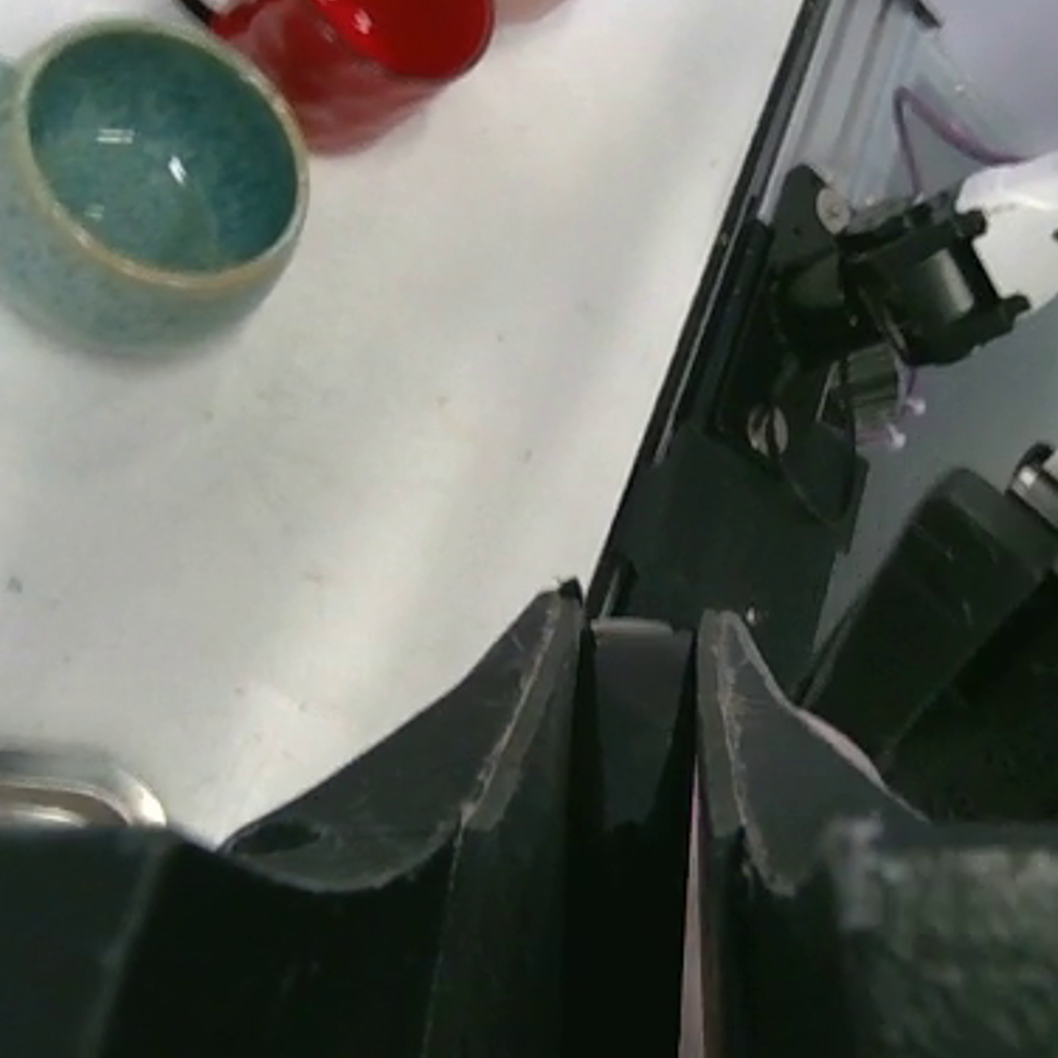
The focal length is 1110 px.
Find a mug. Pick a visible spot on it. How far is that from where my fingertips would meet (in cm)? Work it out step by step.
Where the fingertips would meet: pixel (635, 624), depth ≈ 14.9 cm
Mug: pixel (130, 161), depth ≈ 41.9 cm
Forward = object depth - fingertip depth = 41.9 - 14.9 = 27.0 cm
Right of the fingertips ≈ -20.2 cm
Down from the fingertips ≈ -14.5 cm
Total distance = √(forward² + right² + down²) = √(27.0² + (-20.2)² + (-14.5)²) = 36.7 cm
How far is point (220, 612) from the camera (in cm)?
42.6
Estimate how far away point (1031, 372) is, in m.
0.82
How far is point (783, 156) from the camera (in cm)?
66.1
